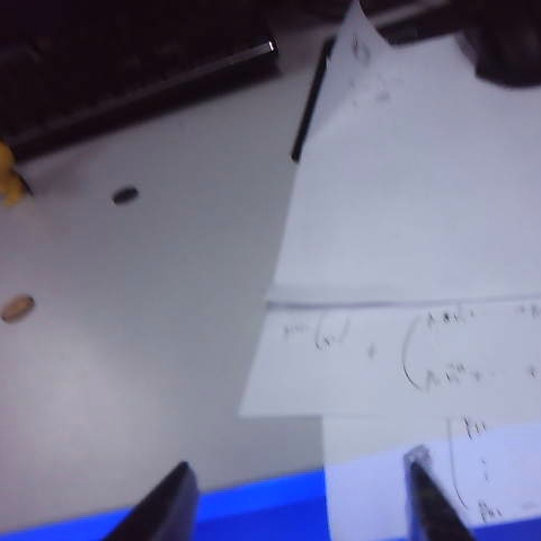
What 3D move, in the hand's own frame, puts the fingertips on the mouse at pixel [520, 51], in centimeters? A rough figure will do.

Right: 13 cm, then up: 2 cm, then forward: 35 cm.

